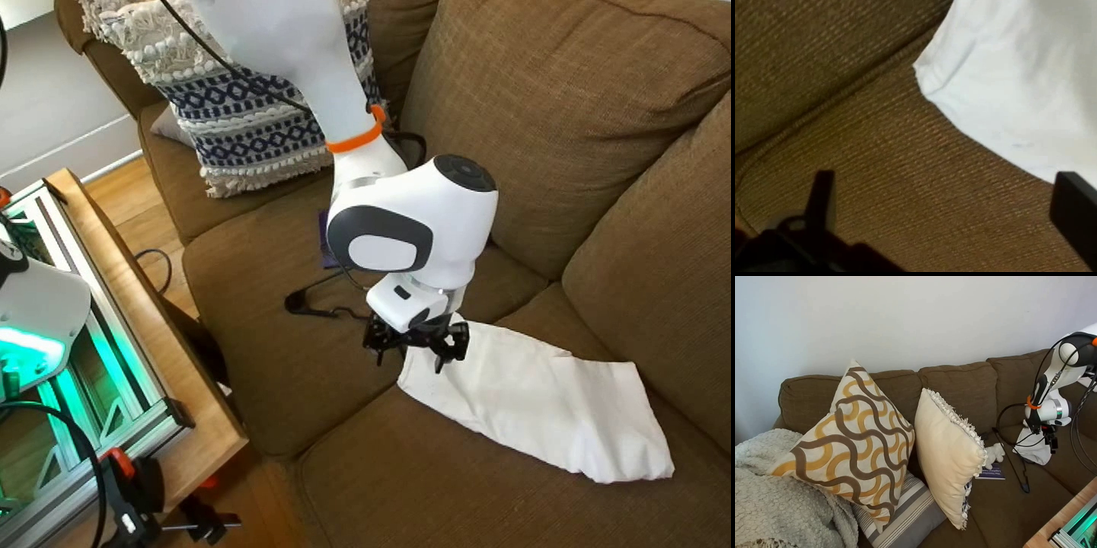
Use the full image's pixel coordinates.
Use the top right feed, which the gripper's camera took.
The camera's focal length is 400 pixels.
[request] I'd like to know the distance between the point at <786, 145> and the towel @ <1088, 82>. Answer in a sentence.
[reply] The point at <786, 145> and the towel @ <1088, 82> sit about 20.8 centimetres from each other.
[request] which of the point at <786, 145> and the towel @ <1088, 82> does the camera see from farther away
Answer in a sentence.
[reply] Looking at the point at <786, 145> and the towel @ <1088, 82>, the one further back is the point at <786, 145>.
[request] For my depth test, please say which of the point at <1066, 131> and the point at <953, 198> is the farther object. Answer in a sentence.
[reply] Of the two, the point at <1066, 131> and the point at <953, 198>, the farther is the point at <953, 198>.
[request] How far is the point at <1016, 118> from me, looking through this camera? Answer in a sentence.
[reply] The photo places the point at <1016, 118> at a depth of 21.1 centimetres.
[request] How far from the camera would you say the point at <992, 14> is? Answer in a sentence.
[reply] The estimated depth of the point at <992, 14> from the camera is 17.4 centimetres.
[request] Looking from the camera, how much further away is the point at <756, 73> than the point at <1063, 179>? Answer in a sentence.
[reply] Subtracting the depth of the point at <1063, 179> from that of the point at <756, 73> gives 10.0 centimetres.
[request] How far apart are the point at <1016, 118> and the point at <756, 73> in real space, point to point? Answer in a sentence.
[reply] In the real scene, the point at <1016, 118> and the point at <756, 73> are separated by 16.6 centimetres, point to point.
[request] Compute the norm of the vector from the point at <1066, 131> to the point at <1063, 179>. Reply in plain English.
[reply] Straight-line distance, the point at <1066, 131> to the point at <1063, 179>: 6.4 centimetres.
